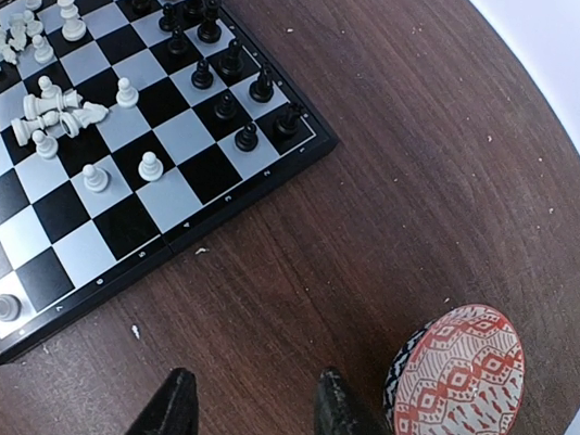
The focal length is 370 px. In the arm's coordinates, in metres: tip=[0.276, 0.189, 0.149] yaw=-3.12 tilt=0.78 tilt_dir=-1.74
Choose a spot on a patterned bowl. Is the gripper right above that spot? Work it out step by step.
Patterned bowl: at (455, 379)
Where the gripper would land: (215, 345)
Error right in the image ≈ 0.179 m
Error up in the image ≈ -0.043 m
Image right, in the arm's axes = (cos(yaw), sin(yaw)) = (cos(-3.12), sin(-3.12)) = (-1.000, -0.022)
Image up, in the arm's axes = (-sin(yaw), cos(yaw)) = (0.022, -1.000)
Move = error right × image right + error up × image up = 0.179 × (-1.000, -0.022) + (-0.043) × (0.022, -1.000) = (-0.180, 0.039) m
Target = tip + move = (0.276, 0.189) + (-0.180, 0.039) = (0.096, 0.228) m
Length of the move = √((-0.180)² + 0.039²) = 0.184 m
Lined up (within 0.02 m)? 0.184 ≥ 0.02, so no
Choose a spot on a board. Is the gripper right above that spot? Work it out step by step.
Board: at (25, 233)
Where the gripper would land: (215, 345)
Error right in the image ≈ -0.126 m
Error up in the image ≈ 0.063 m
Image right, in the arm's axes = (cos(yaw), sin(yaw)) = (cos(-3.12), sin(-3.12)) = (-1.000, -0.022)
Image up, in the arm's axes = (-sin(yaw), cos(yaw)) = (0.022, -1.000)
Move = error right × image right + error up × image up = -0.126 × (-1.000, -0.022) + 0.063 × (0.022, -1.000) = (0.127, -0.060) m
Target = tip + move = (0.276, 0.189) + (0.127, -0.060) = (0.403, 0.129) m
Length of the move = √(0.127² + (-0.060)²) = 0.140 m
Lined up (within 0.02 m)? 0.140 ≥ 0.02, so no
